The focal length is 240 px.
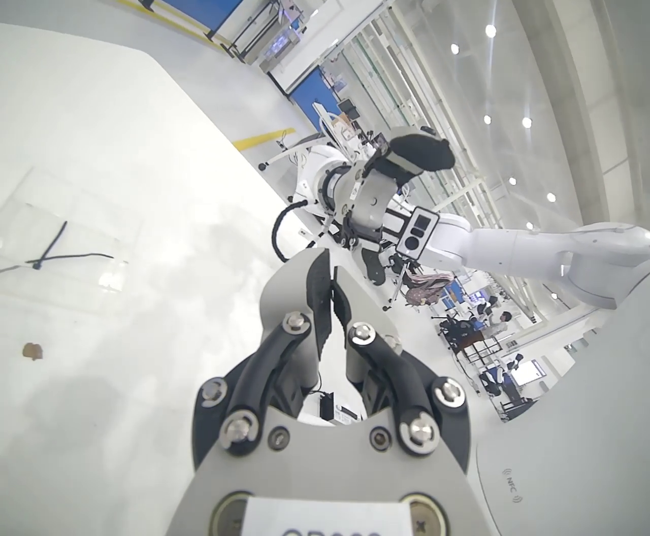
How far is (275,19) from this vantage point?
11.847 feet

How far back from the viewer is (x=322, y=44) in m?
4.41

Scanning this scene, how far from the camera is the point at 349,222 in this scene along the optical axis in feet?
0.86

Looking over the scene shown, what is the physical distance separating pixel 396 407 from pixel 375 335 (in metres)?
0.02

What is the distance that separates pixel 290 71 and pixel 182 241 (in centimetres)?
586.3

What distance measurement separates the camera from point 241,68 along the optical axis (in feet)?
11.62

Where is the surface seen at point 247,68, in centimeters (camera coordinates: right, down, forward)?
(-139.1, -328.1, 382.4)

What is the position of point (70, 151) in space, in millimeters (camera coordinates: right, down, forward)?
(-295, -132, 252)

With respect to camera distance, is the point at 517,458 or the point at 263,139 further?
the point at 263,139

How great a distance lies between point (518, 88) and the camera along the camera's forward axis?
3.93 metres

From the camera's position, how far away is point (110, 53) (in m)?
0.39

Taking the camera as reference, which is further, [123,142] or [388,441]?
[123,142]

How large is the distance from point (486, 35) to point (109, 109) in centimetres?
581.4

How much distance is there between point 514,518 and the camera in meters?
0.24

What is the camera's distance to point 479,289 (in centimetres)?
532.1

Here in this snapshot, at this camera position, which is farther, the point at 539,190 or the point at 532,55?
the point at 539,190

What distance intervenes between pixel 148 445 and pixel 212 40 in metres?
4.61

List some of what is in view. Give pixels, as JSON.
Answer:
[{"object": "clear bag", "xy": [76, 212]}]
